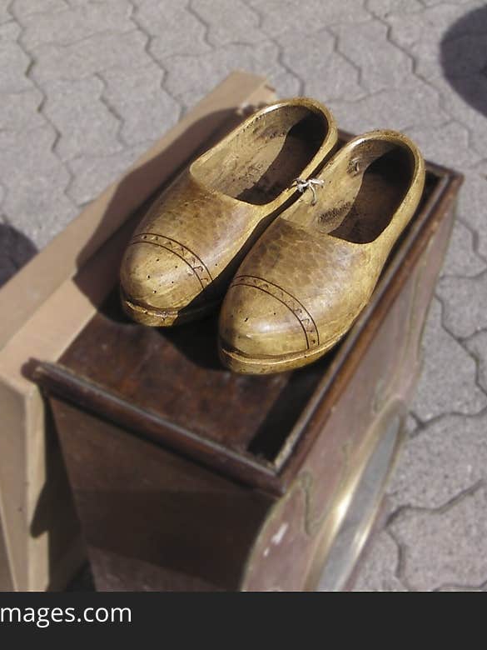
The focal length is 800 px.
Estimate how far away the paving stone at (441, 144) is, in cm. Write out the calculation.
Endpoints: (395, 128), (475, 153)
Real size: about 30.5 cm
Size in the image = sqrt((475 - 395)^2 + (153 - 128)^2) = 84 px
Distance = focal length * real size / size in the image = 800 * 30.5 / 84 = 290.5 cm
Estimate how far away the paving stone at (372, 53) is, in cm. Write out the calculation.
Endpoints: (336, 59), (412, 60)
Real size: about 30.9 cm
Size in the image = sqrt((412 - 336)^2 + (60 - 59)^2) = 76 px
Distance = focal length * real size / size in the image = 800 * 30.9 / 76 = 325.3 cm
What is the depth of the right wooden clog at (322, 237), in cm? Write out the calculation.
Endpoints: (403, 135), (243, 374)
Real size: about 41.2 cm
Size in the image = sqrt((403 - 243)^2 + (374 - 135)^2) = 288 px
Distance = focal length * real size / size in the image = 800 * 41.2 / 288 = 114.4 cm
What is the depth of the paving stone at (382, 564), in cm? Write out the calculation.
Endpoints: (383, 530), (383, 591)
Real size: about 15.0 cm
Size in the image = 591 - 530 = 61 px
Distance = focal length * real size / size in the image = 800 * 15.0 / 61 = 196.7 cm
